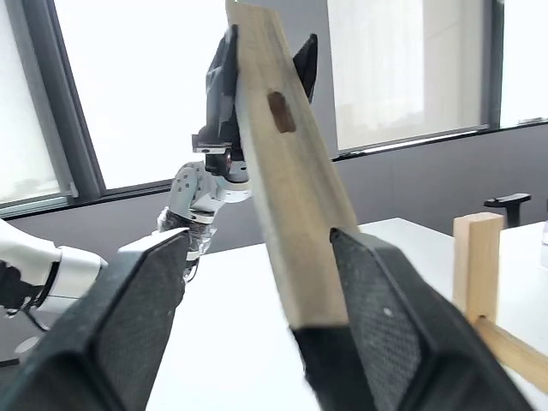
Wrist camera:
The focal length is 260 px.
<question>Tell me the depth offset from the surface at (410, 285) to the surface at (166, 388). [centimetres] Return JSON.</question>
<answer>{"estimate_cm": 33}</answer>
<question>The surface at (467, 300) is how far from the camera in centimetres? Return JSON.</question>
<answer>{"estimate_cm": 24}</answer>
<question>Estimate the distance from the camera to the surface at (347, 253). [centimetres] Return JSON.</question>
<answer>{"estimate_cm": 9}</answer>
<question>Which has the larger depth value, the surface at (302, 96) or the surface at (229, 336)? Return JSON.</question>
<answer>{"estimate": "surface at (229, 336)"}</answer>
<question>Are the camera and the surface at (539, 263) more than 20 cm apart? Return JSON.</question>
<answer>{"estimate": true}</answer>
